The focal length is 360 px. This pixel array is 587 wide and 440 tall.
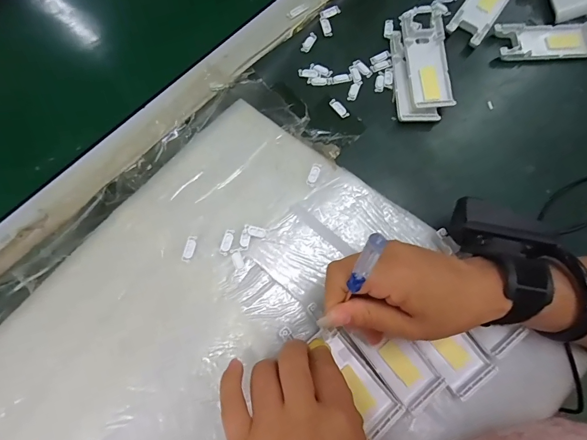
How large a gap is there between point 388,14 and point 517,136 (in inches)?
7.49

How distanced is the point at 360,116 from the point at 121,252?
10.26 inches

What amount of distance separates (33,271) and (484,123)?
44.5 centimetres

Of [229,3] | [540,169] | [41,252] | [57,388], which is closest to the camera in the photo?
[57,388]

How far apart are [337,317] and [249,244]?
0.343 ft

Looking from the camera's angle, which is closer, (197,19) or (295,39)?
(295,39)

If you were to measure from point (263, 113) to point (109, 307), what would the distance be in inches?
8.79

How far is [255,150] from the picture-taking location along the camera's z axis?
33.9 centimetres

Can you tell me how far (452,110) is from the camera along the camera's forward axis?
359mm

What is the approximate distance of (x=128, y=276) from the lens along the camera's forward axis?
0.307 meters

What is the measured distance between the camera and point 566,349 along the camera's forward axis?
0.296m

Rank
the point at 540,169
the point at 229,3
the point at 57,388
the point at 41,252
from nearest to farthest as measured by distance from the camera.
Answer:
the point at 57,388 < the point at 41,252 < the point at 540,169 < the point at 229,3

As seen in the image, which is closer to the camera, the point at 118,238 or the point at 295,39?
the point at 118,238

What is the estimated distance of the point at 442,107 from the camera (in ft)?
1.182

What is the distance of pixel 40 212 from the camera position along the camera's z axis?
32.7 cm

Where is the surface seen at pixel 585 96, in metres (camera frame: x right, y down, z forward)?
(0.306, -0.130, 0.378)

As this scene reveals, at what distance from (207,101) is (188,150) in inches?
2.15

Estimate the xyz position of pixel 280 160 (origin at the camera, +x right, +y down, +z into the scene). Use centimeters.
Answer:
(-1.2, -5.5, 33.6)

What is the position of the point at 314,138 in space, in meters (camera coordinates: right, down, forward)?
(0.021, -0.081, 0.359)

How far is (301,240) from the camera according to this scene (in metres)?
0.317

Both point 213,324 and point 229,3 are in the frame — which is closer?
point 213,324

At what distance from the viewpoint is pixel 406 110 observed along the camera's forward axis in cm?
36.0

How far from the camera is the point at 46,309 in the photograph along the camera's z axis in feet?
0.983
